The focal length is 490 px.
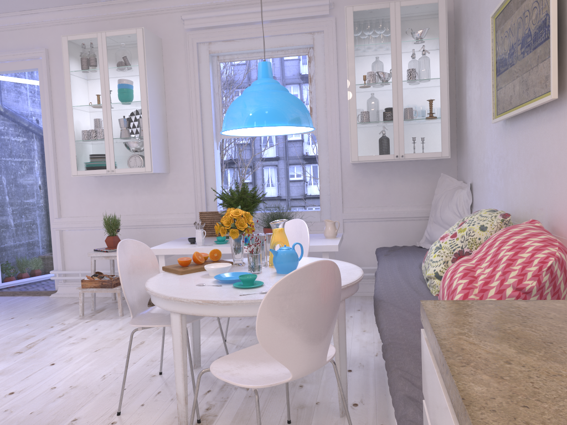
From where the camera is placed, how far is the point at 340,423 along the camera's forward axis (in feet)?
7.36

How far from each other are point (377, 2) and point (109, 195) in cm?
320

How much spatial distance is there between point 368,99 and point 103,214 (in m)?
2.89

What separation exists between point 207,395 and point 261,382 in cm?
106

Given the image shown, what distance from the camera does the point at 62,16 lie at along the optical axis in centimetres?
494

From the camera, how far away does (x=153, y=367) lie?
3033 millimetres

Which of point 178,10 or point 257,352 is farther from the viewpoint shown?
point 178,10

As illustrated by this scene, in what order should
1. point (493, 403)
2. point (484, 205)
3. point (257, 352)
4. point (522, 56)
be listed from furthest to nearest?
point (484, 205), point (522, 56), point (257, 352), point (493, 403)

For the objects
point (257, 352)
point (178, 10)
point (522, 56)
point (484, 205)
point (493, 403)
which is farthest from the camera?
point (178, 10)

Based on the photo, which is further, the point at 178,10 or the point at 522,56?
the point at 178,10

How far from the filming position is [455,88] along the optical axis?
14.4 ft

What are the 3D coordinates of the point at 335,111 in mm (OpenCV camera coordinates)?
(482, -940, 4567)

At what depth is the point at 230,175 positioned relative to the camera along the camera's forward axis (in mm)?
8234

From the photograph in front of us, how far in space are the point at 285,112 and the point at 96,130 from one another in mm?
2575

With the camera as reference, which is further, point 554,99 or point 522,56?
point 522,56

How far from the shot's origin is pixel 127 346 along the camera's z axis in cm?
346

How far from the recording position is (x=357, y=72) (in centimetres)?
413

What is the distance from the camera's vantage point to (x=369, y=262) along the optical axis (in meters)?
4.63

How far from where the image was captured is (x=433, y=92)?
159 inches

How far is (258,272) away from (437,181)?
97.9 inches

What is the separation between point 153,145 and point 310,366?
3319 mm

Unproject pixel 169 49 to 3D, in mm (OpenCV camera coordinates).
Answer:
(-1117, -1593, 4796)

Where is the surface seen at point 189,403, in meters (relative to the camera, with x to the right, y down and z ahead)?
(-0.48, 0.98, 2.52)
